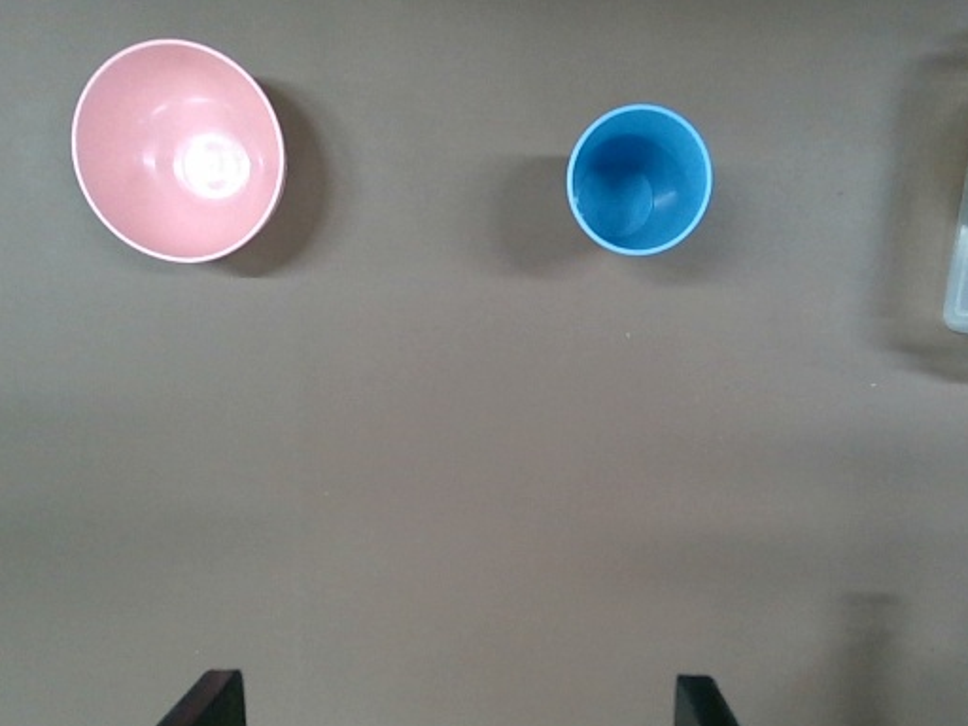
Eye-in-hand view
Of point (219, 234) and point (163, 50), point (219, 234) is lower.
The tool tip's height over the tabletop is 39 cm.
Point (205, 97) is 2 cm above the tabletop.
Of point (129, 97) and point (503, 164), point (129, 97) is higher.
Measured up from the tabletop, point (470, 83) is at 0 cm.
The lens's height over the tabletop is 54 cm.
